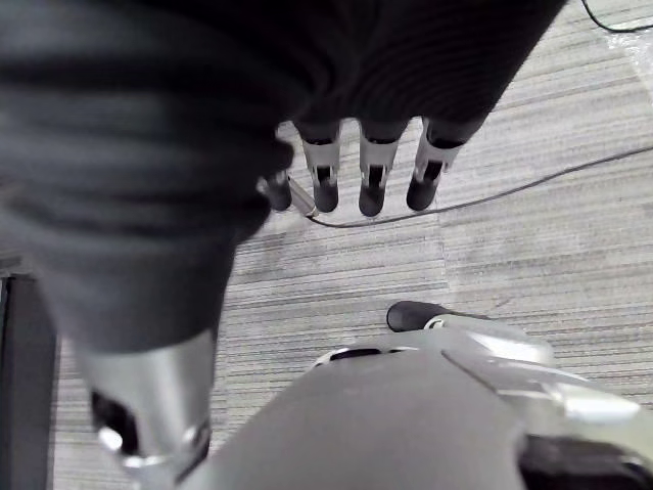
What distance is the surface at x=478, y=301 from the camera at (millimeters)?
568 mm
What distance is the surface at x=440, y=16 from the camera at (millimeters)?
63 mm
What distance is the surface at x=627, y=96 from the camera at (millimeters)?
576 mm
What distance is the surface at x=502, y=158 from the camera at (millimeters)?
607 mm
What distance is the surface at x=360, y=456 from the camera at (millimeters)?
75 mm
